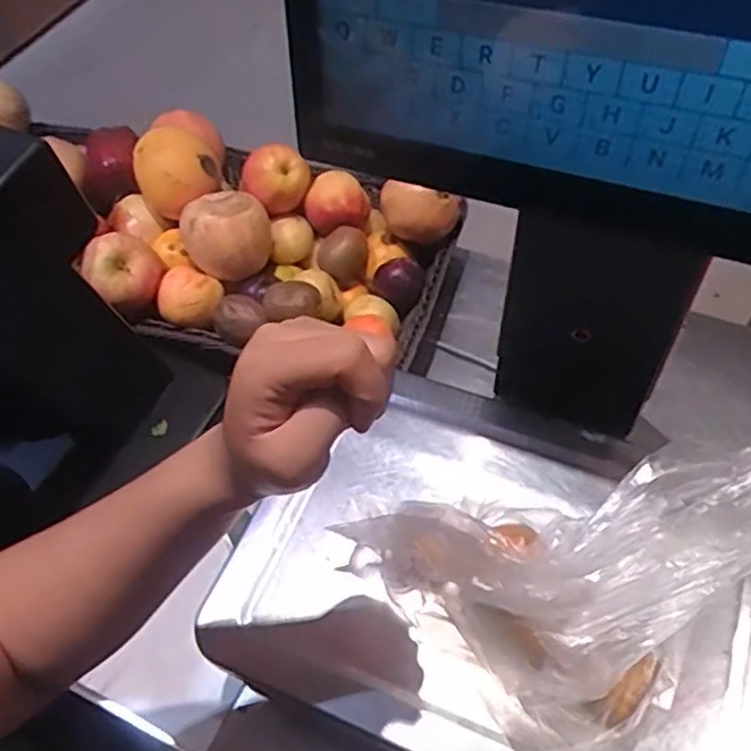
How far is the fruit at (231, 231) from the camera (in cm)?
76.3
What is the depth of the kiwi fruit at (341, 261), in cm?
79.0
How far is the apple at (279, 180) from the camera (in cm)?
79.3
